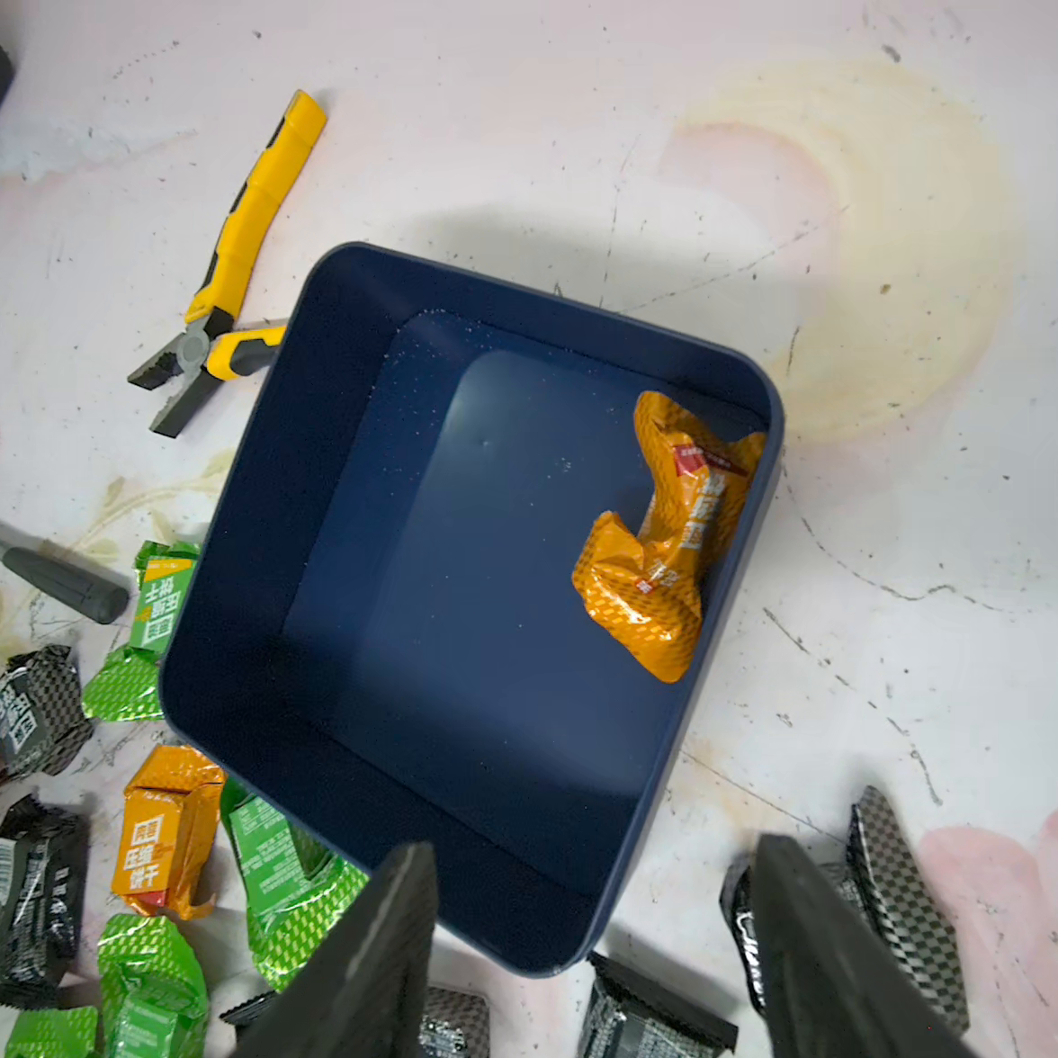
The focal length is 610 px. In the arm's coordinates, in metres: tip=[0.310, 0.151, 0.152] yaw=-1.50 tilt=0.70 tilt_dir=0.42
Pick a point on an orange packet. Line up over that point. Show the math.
Orange packet: pixel (634, 578)
Going straight down, the gripper lands at: (692, 748)
Offset right in the picture ≈ -0.014 m
Offset up in the picture ≈ 0.056 m
Picture right, in the arm's axes = (cos(yaw), sin(yaw)) = (cos(-1.50), sin(-1.50)) = (0.071, -0.997)
Picture up, in the arm's axes = (-sin(yaw), cos(yaw)) = (0.997, 0.071)
Move = offset right × picture right + offset up × picture up = -0.014 × (0.071, -0.997) + 0.056 × (0.997, 0.071) = (0.055, 0.018) m
Goal = tip + move = (0.310, 0.151) + (0.055, 0.018) = (0.365, 0.169) m
Distance to move = √(0.055² + 0.018²) = 0.058 m
Lined up to begin with (within 0.02 m)? 0.058 ≥ 0.02, so no
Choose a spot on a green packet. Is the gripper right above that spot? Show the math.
Green packet: pixel (124, 684)
Going straight down, the gripper lands at: (692, 748)
Offset right in the picture ≈ -0.256 m
Offset up in the picture ≈ 0.018 m
Picture right, in the arm's axes = (cos(yaw), sin(yaw)) = (cos(-1.50), sin(-1.50)) = (0.071, -0.997)
Picture up, in the arm's axes = (-sin(yaw), cos(yaw)) = (0.997, 0.071)
Move = offset right × picture right + offset up × picture up = -0.256 × (0.071, -0.997) + 0.018 × (0.997, 0.071) = (0.000, 0.257) m
Goal = tip + move = (0.310, 0.151) + (0.000, 0.257) = (0.310, 0.408) m
Distance to move = √(0.000² + 0.257²) = 0.257 m
Lined up (within 0.02 m)? 0.257 ≥ 0.02, so no
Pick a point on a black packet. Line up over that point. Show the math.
Black packet: pixel (40, 838)
Going straight down, the gripper lands at: (692, 748)
Offset right in the picture ≈ -0.311 m
Offset up in the picture ≈ -0.050 m
Picture right, in the arm's axes = (cos(yaw), sin(yaw)) = (cos(-1.50), sin(-1.50)) = (0.071, -0.997)
Picture up, in the arm's axes = (-sin(yaw), cos(yaw)) = (0.997, 0.071)
Move = offset right × picture right + offset up × picture up = -0.311 × (0.071, -0.997) + (-0.050) × (0.997, 0.071) = (-0.072, 0.307) m
Goal = tip + move = (0.310, 0.151) + (-0.072, 0.307) = (0.238, 0.458) m
Distance to move = √((-0.072)² + 0.307²) = 0.315 m
Lined up to begin with (within 0.02 m)? 0.315 ≥ 0.02, so no
